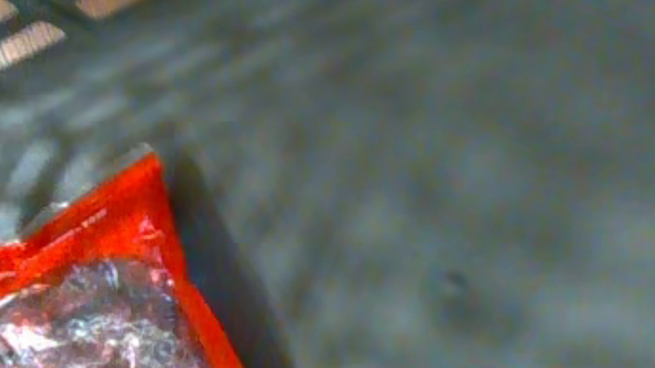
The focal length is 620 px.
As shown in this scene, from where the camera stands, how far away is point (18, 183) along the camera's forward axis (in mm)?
209

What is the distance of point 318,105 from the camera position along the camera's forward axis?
0.196m

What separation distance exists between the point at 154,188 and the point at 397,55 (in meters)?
0.085

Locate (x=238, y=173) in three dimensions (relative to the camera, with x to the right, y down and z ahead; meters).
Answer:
(-0.029, -0.003, 0.201)

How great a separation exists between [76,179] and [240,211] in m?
0.058

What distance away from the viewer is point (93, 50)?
19.4cm

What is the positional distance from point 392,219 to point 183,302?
0.228ft

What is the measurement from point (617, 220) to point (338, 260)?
85 millimetres

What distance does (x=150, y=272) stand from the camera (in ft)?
0.596

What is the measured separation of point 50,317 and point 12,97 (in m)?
0.075

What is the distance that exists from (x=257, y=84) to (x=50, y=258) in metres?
0.084

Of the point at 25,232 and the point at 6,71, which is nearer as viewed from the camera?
the point at 6,71

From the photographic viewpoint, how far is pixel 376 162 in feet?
0.641

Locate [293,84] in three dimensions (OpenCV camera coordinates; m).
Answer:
(-0.011, -0.031, 0.197)

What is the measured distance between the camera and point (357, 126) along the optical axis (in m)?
0.195

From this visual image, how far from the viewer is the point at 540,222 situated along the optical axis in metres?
0.190

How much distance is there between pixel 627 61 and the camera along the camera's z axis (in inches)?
7.28

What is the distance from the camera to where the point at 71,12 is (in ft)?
0.569

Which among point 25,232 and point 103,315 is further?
point 25,232

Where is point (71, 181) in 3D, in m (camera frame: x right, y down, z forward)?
(-0.088, -0.001, 0.206)
